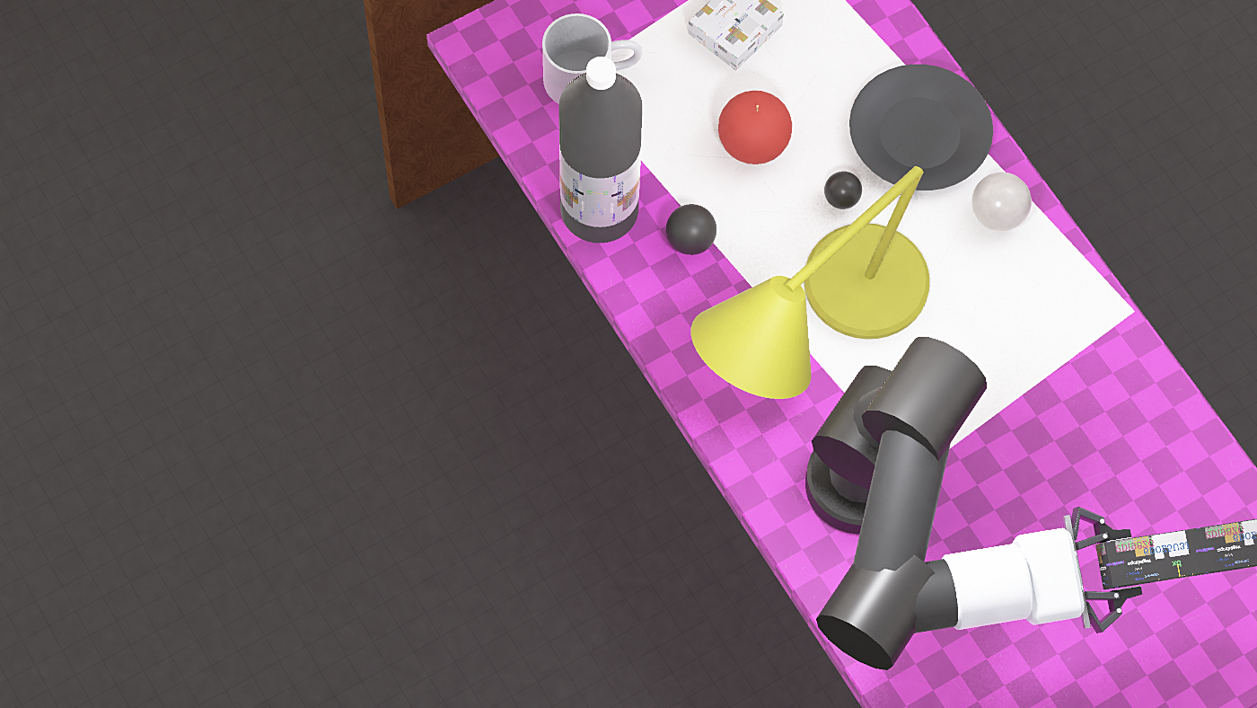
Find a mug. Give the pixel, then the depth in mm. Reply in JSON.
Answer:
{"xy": [577, 49], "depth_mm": 3295}

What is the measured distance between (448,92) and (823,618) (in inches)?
48.09

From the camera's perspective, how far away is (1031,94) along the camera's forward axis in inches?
159.02

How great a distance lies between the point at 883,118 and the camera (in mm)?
3265

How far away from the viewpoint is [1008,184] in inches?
124.49

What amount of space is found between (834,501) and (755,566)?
2.350 feet

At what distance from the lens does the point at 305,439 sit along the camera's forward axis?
3.807 metres

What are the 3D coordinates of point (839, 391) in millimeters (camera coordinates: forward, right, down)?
(3129, 230, 41)

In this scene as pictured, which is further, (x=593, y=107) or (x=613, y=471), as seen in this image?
(x=613, y=471)

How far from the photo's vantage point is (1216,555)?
281.6 cm

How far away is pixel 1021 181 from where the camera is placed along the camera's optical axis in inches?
124.97

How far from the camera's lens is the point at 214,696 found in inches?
144.07

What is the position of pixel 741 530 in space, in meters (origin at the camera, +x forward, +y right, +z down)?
(3.763, 0.148, 0.232)

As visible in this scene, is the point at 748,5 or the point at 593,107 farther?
the point at 748,5

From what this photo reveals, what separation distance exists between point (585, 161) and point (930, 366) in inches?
18.61

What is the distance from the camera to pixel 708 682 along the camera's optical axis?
12.063 feet

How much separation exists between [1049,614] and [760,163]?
68.4 centimetres

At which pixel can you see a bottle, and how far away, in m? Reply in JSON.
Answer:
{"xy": [600, 153], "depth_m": 3.006}

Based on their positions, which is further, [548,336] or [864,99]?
[548,336]
